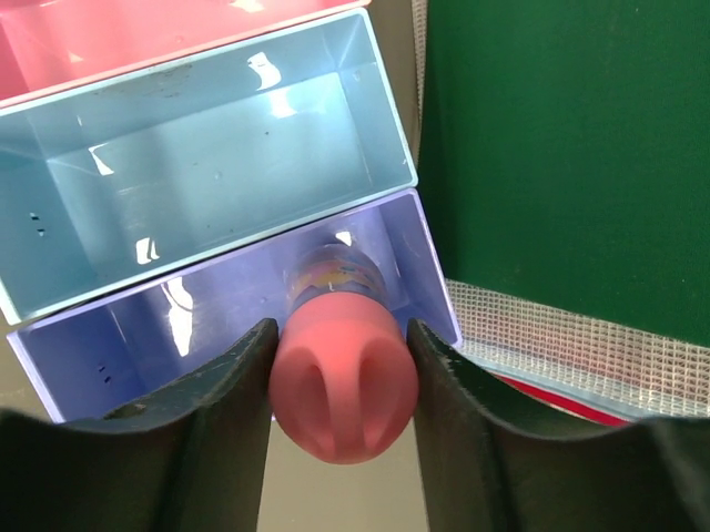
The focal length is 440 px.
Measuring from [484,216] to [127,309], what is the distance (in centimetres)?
19.2

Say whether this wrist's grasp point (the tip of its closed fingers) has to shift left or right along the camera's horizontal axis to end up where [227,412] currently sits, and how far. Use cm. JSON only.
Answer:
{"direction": "left", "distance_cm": 2.1}

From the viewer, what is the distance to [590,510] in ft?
0.145

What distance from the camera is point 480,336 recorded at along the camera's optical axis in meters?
0.230

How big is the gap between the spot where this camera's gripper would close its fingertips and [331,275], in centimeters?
2.2

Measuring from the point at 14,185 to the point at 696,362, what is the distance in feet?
0.905

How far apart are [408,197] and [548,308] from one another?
8.1 cm

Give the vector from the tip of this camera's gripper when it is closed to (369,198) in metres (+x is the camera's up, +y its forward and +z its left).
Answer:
(0.050, 0.035, -0.010)

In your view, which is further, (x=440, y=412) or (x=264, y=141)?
(x=264, y=141)

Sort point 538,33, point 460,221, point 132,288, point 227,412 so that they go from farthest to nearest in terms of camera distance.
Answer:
point 460,221 > point 132,288 > point 538,33 > point 227,412

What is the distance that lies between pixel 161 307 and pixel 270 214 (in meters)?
0.079

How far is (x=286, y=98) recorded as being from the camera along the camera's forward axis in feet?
0.776

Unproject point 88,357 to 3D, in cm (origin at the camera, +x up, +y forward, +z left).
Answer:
(-4.0, 19.8, 12.3)

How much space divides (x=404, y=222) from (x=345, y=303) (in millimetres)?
86

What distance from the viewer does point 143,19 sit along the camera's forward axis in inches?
8.73

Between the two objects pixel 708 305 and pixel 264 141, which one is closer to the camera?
pixel 708 305

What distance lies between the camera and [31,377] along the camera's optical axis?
6.41 inches

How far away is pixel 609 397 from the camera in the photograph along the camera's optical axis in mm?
175

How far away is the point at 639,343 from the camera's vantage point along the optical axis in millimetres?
164

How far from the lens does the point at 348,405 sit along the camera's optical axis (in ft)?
0.365

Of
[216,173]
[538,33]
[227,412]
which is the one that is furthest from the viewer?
[216,173]

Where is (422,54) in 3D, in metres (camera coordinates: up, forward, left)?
(0.120, 0.242, -0.038)

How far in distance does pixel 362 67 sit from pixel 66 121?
0.419 ft

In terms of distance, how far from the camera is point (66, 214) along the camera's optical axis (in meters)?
0.222

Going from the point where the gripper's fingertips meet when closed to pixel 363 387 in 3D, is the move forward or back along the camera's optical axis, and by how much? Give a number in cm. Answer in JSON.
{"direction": "back", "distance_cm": 2.9}

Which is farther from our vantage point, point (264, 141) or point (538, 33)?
point (264, 141)

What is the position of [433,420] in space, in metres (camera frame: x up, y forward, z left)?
(-0.037, 0.105, -0.019)
